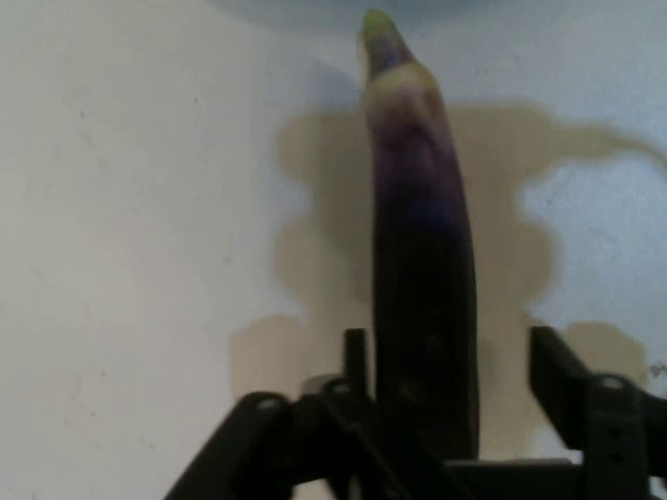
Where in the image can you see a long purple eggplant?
[421,282]

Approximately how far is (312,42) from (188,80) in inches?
1.96

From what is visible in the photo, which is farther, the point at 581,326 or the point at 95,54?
the point at 95,54

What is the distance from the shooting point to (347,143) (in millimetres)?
229

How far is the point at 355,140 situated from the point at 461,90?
0.132ft

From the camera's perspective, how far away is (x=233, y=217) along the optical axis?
24.2cm

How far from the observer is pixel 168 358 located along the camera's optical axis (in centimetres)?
25.5

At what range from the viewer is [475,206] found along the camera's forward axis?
222 mm

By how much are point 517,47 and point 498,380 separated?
116mm

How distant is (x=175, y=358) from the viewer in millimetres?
254

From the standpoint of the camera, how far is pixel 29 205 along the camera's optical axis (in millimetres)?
261

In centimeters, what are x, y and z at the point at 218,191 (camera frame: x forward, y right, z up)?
(24.2, -4.4, 2.2)

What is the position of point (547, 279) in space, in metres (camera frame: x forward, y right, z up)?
(0.219, 0.074, -0.011)

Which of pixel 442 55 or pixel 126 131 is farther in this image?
pixel 126 131

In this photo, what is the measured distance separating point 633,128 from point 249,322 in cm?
15.2

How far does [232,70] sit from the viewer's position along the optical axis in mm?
235

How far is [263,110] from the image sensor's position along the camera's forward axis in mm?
234
